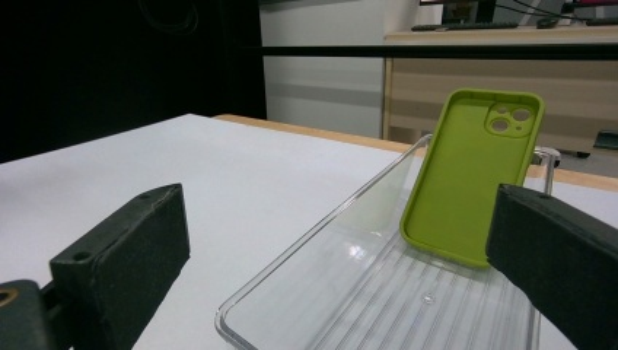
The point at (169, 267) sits 0.08m from the camera.
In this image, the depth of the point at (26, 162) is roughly 0.48m.
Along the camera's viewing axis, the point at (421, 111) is 1.45m out.
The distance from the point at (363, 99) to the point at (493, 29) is 0.60m.
